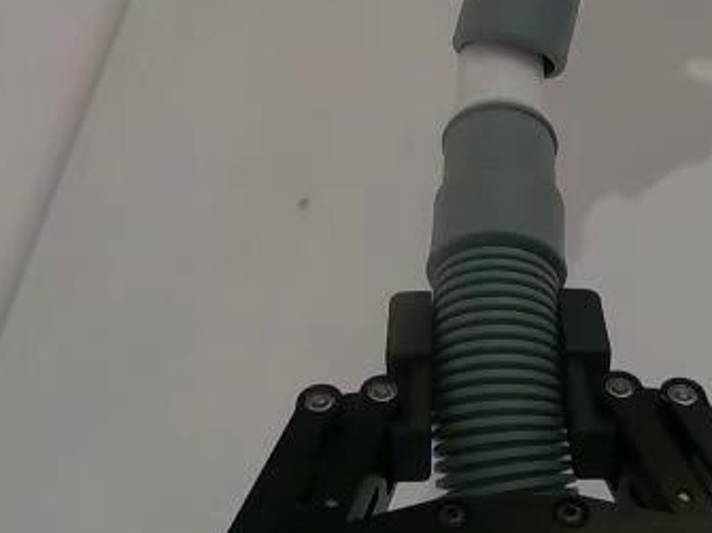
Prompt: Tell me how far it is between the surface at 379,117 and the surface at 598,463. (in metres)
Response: 0.25m

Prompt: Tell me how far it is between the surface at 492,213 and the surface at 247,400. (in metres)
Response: 0.19m

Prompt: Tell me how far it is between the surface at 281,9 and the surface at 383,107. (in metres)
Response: 0.11m

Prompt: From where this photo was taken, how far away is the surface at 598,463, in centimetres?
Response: 14cm

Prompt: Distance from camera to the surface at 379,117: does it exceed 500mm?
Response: No

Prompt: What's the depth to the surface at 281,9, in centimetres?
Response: 44cm

